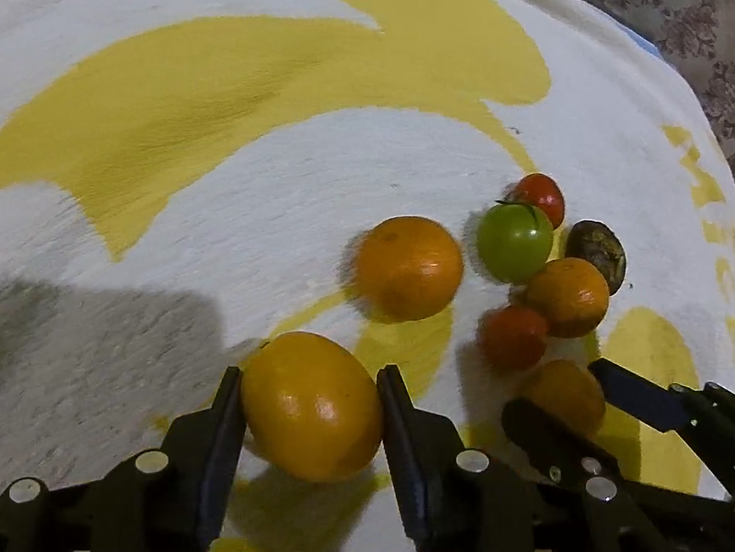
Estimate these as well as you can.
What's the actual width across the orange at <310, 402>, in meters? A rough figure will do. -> I'd put it at 0.03 metres.
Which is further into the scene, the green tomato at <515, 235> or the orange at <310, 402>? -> The more distant is the green tomato.
